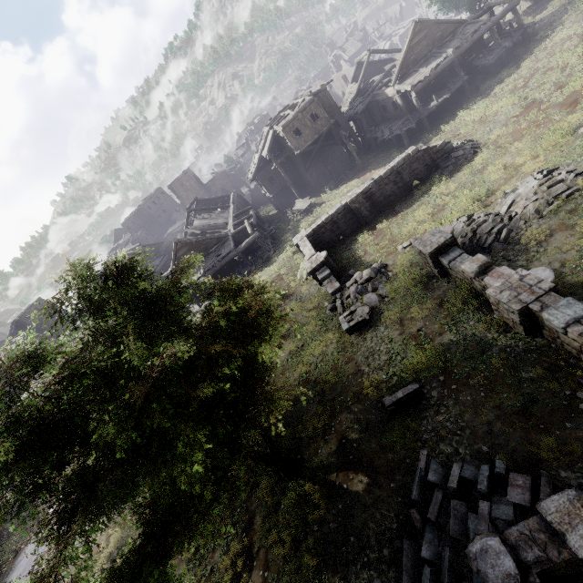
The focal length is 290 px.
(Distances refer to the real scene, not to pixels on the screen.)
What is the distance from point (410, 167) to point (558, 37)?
640 inches

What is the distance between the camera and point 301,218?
31797 mm

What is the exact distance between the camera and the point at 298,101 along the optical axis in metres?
33.7

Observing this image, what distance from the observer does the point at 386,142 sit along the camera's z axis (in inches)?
1361

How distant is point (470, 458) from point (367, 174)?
2847 cm

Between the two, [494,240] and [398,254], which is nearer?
[494,240]

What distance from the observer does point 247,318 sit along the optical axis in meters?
6.92

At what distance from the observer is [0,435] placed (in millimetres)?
4984

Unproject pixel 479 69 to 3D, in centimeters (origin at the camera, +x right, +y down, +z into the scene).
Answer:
(1765, -2081, 2734)

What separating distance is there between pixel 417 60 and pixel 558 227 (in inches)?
1017

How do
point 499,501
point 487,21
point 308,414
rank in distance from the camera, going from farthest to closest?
point 487,21 → point 308,414 → point 499,501

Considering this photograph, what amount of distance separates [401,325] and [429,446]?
529 centimetres

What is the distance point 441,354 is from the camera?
1075cm

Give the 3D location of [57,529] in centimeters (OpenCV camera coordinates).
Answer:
(-460, 469, 574)

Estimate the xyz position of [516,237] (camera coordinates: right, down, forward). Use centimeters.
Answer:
(979, -235, 1266)

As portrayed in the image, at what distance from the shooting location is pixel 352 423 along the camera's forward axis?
10.6m

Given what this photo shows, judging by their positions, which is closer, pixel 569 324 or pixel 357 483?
pixel 569 324

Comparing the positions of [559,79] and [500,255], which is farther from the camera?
[559,79]

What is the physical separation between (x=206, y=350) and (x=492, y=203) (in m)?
16.4

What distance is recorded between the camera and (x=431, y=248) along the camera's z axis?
12.8 m

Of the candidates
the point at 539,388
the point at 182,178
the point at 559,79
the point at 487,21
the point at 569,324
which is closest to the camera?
the point at 569,324

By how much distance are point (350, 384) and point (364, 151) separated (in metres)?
32.3

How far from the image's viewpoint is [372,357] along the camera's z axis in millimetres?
12492
